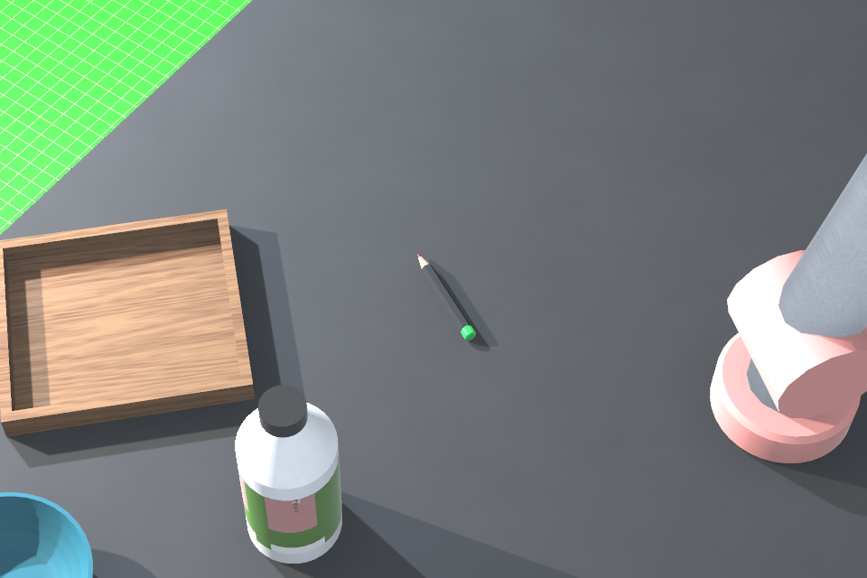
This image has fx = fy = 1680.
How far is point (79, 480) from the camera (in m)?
1.18
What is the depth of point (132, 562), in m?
1.14
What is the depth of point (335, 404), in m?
1.21
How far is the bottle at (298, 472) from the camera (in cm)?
105.8
